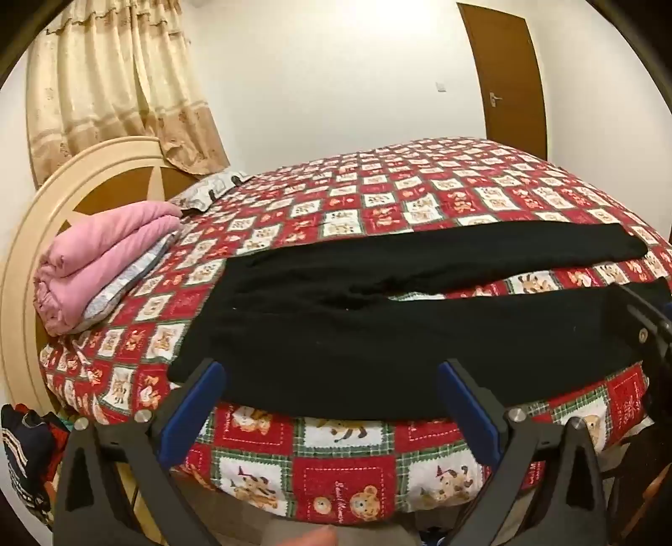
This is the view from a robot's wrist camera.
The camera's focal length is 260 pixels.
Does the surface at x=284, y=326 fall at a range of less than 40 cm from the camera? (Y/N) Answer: Y
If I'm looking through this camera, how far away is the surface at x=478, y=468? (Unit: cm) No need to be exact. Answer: Its depth is about 15 cm.
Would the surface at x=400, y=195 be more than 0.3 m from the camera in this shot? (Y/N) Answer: Y
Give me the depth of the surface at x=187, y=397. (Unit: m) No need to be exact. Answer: It's about 0.08 m away.
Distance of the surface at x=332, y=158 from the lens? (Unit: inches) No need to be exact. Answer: 53 in, roughly.
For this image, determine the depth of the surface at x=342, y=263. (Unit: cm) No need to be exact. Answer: It's 38 cm away.
